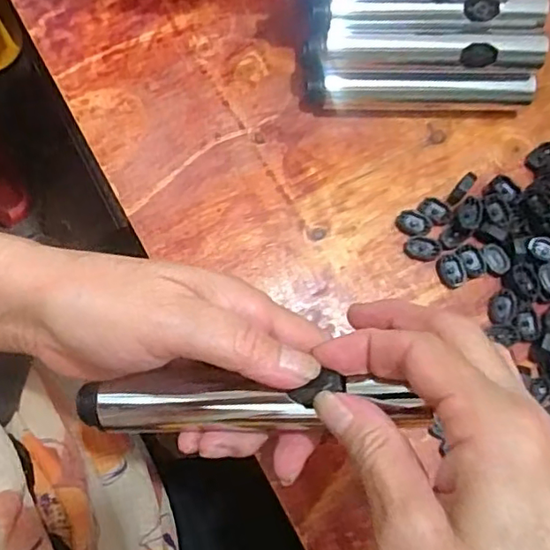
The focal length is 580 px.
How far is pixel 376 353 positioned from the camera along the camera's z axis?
221 millimetres

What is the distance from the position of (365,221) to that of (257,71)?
0.443 feet

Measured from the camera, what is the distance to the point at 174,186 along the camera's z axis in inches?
15.60

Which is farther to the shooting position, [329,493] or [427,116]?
[427,116]

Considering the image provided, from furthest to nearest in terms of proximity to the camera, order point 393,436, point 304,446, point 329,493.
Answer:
point 329,493 > point 304,446 > point 393,436

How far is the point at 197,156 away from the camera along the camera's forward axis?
0.402m

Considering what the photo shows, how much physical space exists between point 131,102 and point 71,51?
0.207 feet

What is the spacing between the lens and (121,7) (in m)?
0.431

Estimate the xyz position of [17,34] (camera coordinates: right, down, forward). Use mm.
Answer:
(-296, -275, 648)

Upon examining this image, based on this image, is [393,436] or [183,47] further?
[183,47]

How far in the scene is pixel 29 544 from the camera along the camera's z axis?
0.245 m

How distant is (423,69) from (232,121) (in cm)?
13.0

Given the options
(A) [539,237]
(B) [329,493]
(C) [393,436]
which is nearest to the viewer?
(C) [393,436]

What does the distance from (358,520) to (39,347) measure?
0.221m

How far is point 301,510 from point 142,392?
15.1cm

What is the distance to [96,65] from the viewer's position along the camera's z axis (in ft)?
1.361

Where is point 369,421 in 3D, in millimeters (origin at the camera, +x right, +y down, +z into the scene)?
(33, 53, 214)

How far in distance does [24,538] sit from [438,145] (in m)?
0.347

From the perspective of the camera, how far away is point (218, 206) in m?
0.394

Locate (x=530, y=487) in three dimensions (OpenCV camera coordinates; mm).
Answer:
(71, 60, 170)

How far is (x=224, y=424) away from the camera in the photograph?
0.809ft

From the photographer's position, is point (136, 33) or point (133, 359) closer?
point (133, 359)

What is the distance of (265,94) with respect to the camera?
418 mm
